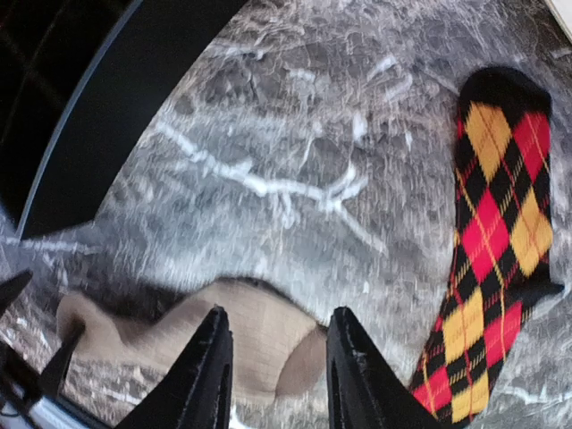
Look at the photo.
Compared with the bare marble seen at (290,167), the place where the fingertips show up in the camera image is lower.
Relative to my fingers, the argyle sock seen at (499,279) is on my right.
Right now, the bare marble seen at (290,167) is 4.7 inches from the gripper tips.
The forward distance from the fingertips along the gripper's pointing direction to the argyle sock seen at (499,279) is 2.4 inches.
